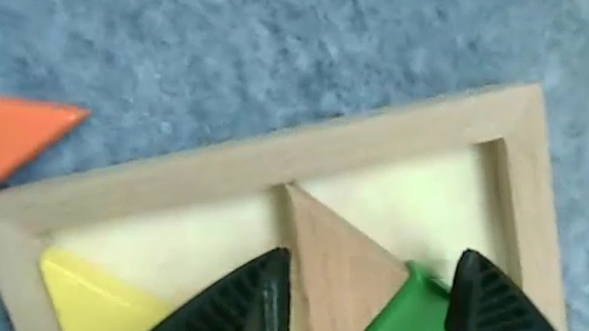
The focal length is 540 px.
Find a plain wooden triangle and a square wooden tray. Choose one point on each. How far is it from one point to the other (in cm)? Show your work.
Plain wooden triangle: pixel (349, 274), depth ≈ 12.4 cm
Square wooden tray: pixel (17, 220), depth ≈ 11.4 cm
Offset in the image plane ≈ 7.1 cm
Depth offset = 12.4 − 11.4 = 1.0 cm
Straight-line distance = √(offset in the image plane² + depth offset²) = √(7.1² + 1.0²) = 7.2 cm
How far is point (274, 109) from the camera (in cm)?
12.0
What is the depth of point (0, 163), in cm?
11.0
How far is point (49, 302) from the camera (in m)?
0.119
